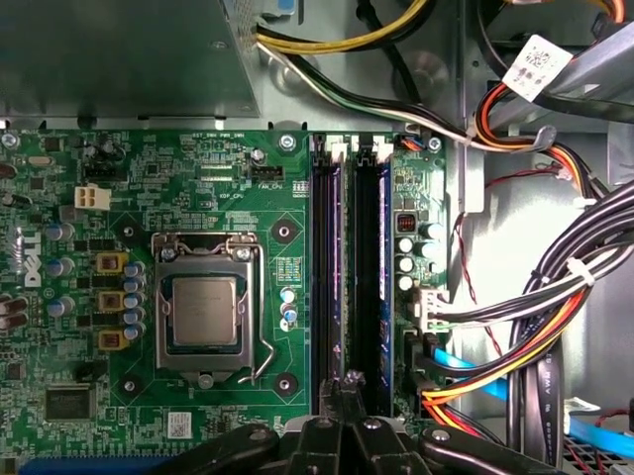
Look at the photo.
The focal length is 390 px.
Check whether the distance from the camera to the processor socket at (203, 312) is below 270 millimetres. yes
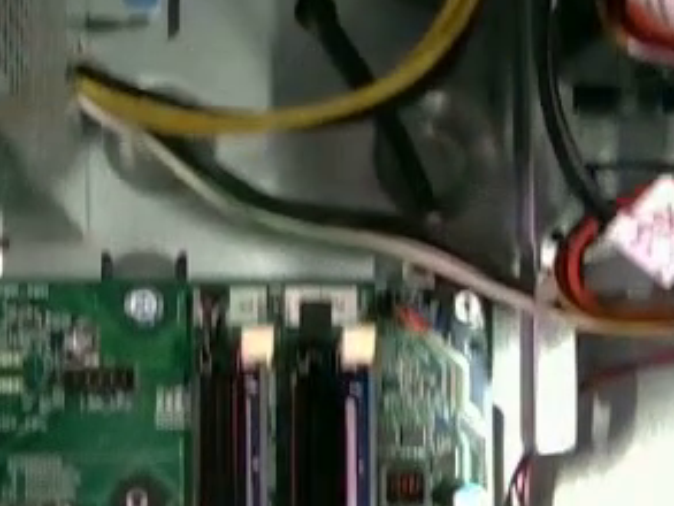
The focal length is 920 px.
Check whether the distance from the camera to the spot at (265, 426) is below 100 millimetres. no
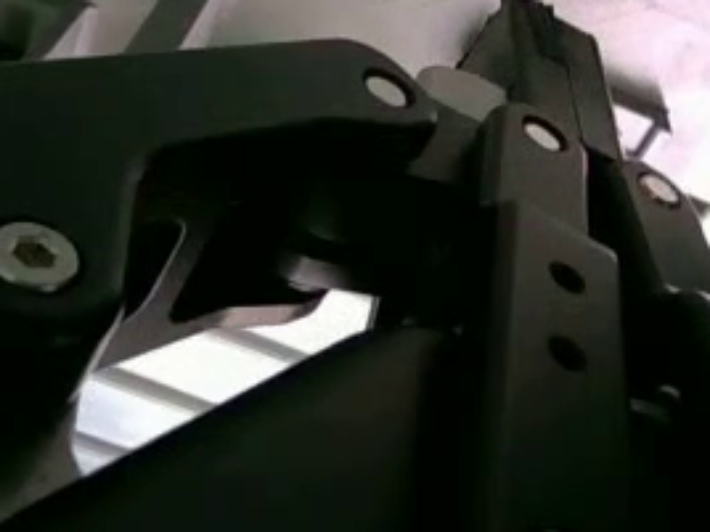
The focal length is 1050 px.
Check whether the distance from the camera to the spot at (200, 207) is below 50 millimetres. no
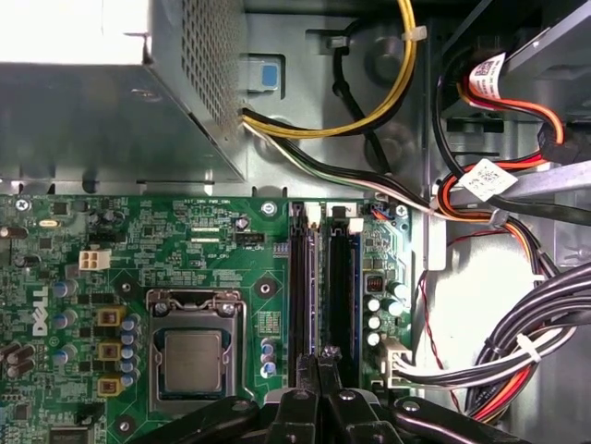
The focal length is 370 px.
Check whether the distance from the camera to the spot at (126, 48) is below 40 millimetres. no
